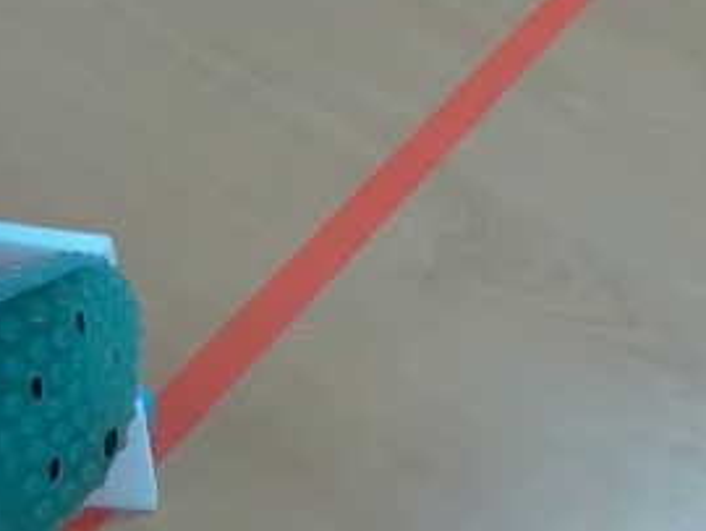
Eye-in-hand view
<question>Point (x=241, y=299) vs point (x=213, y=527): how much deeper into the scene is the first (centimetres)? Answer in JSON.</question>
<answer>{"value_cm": 5.7}</answer>
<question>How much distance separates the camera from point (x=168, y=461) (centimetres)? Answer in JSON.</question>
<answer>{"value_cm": 38.5}</answer>
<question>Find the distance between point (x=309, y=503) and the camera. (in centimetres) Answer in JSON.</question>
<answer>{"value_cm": 37.7}</answer>
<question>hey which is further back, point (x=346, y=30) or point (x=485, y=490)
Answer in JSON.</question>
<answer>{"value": "point (x=346, y=30)"}</answer>
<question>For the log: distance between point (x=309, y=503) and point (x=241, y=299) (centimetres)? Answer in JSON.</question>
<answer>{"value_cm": 9.2}</answer>
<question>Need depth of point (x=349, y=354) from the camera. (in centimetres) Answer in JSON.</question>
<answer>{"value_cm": 41.5}</answer>
